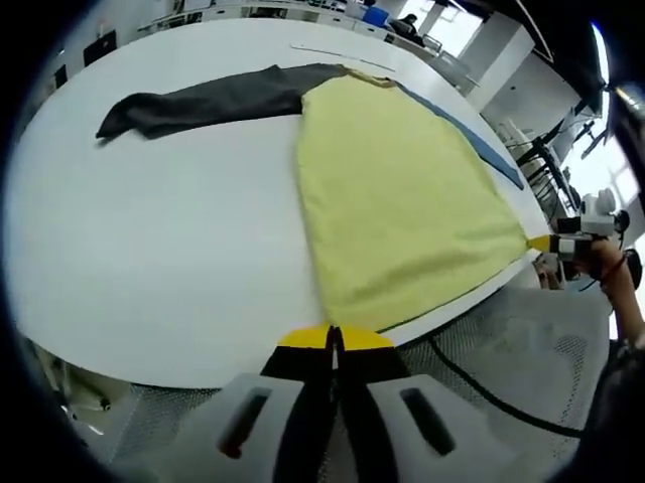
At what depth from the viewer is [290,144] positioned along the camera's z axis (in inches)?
7.54

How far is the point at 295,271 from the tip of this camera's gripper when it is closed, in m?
0.040

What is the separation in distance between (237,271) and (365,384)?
106 mm

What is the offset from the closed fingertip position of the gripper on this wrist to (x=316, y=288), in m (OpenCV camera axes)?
(-0.008, -0.015, 0.019)

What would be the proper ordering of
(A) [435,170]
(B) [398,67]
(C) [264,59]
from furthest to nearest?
(B) [398,67], (C) [264,59], (A) [435,170]

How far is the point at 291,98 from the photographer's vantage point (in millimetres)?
221

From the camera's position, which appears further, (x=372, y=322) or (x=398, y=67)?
(x=398, y=67)

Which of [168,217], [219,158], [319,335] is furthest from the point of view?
[219,158]

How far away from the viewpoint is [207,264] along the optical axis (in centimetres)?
12.5

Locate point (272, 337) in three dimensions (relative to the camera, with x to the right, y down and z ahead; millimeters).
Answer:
(-38, 64, 120)

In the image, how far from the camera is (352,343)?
9.6 cm

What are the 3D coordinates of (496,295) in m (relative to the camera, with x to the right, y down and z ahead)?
(0.207, 0.074, 0.203)

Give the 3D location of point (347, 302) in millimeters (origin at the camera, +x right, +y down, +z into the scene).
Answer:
(10, 45, 143)

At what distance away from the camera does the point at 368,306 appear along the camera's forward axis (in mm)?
146

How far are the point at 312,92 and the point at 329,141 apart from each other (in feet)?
0.357

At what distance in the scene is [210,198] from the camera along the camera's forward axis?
0.145 metres

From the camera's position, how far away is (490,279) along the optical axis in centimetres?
20.5

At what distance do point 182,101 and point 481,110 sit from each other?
519.1 centimetres

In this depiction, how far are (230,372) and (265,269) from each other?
7.5 cm

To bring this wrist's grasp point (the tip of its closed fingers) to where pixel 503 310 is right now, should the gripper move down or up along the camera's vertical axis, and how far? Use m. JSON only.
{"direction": "down", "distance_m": 0.044}

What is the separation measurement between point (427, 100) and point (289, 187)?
44.2 centimetres

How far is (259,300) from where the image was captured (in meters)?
0.128

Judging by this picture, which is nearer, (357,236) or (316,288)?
(316,288)

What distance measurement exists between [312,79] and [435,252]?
0.295 metres

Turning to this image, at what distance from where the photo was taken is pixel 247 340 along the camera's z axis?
11.4 cm

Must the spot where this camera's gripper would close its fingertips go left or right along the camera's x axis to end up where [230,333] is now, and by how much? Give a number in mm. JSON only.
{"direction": "left", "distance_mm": 62}
